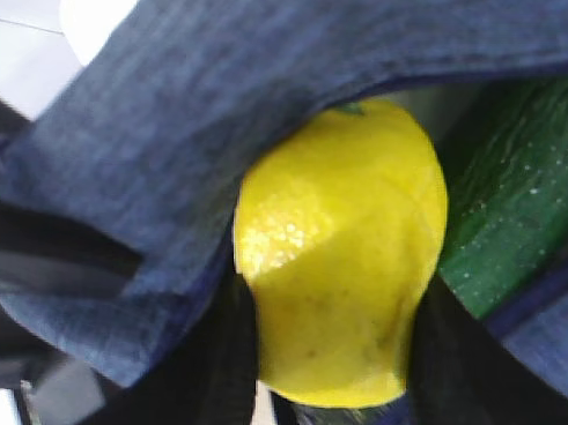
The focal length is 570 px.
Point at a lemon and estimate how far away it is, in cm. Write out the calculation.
Position in the image: (340, 248)
Edge pixels: (234, 254), (439, 254)
Size in pixels = 439 - 234 = 205 px
Actual size ~ 4.2 cm
Depth = focal length * actual size / size in pixels = 570 * 4.2 / 205 = 11.7 cm
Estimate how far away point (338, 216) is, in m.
0.108
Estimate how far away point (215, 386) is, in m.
0.077
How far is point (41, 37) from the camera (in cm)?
108.5
